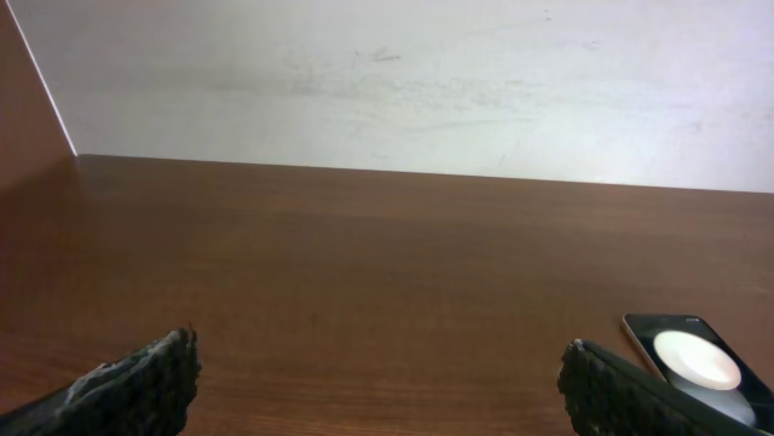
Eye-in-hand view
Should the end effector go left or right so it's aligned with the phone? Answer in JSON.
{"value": "right"}

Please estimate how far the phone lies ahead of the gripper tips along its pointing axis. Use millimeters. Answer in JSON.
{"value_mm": 151}

